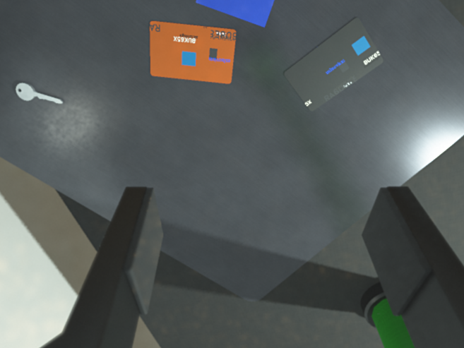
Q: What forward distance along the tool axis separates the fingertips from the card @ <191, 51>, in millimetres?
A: That'd be 257 mm.
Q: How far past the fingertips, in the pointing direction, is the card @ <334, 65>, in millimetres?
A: Still 250 mm.
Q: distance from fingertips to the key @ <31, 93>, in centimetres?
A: It's 35.1 cm.
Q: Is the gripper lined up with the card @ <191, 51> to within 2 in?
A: no
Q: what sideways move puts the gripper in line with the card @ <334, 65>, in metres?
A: About 0.097 m to the right, I think.
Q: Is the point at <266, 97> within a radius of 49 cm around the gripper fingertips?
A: yes
